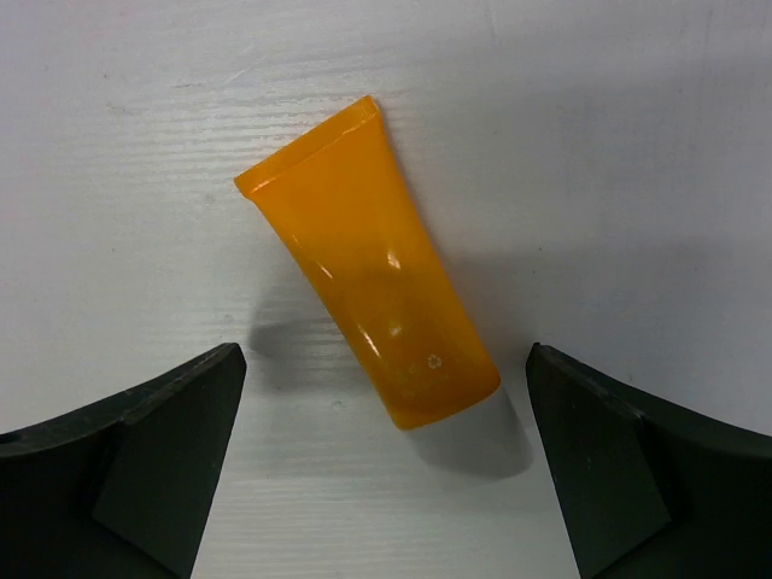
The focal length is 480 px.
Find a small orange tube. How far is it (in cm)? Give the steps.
Pixel: (333, 196)
Opposite edges: (301, 136), (471, 404)
Apparent span = sqrt((471 - 301)**2 + (404 - 136)**2) = 317 px
Real span ~ 8.9 cm
Distance from the camera = focal length * real span / apparent span = 480 * 8.9 / 317 = 13.5 cm
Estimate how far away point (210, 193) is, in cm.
14.4
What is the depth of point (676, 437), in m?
0.07
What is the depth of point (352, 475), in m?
0.17
